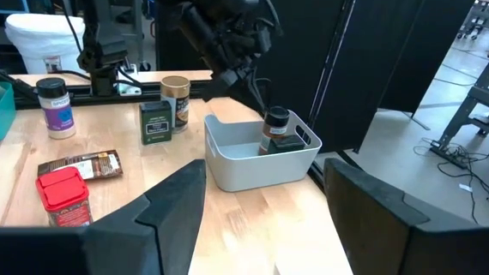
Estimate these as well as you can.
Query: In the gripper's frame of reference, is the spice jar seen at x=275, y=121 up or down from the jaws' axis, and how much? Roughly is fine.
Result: Down by 118 mm
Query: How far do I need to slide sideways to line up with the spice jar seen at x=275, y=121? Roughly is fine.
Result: Right by 55 mm
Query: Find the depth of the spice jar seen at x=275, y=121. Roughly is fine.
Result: Around 500 mm
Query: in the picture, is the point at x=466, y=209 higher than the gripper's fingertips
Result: No
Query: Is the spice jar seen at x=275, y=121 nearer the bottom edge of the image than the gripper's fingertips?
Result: No
